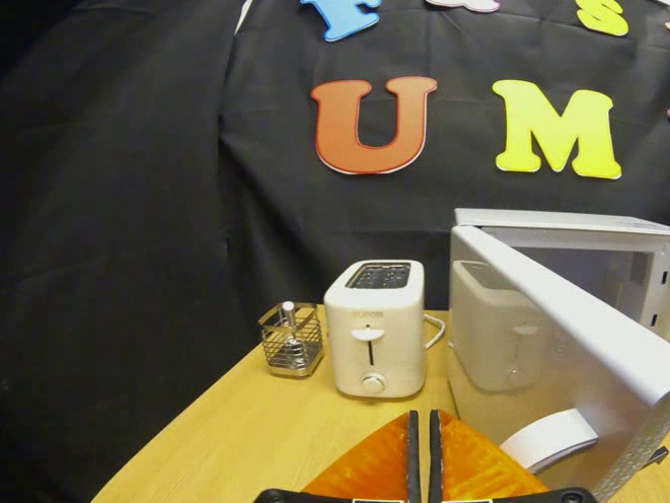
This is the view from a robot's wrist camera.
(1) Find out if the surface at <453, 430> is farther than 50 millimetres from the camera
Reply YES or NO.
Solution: YES
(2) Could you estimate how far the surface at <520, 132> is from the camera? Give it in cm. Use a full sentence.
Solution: Along the camera's viewing axis, the surface at <520, 132> is 62.7 centimetres out.
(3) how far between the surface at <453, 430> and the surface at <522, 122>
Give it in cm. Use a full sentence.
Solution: A string stretched from the surface at <453, 430> to the surface at <522, 122> would measure 77.8 centimetres.
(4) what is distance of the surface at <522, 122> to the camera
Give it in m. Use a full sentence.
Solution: The distance from the camera to the surface at <522, 122> is 0.621 metres.
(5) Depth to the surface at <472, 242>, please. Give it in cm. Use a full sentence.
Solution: The distance from the camera to the surface at <472, 242> is 27.1 centimetres.
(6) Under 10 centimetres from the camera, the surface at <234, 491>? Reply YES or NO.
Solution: NO
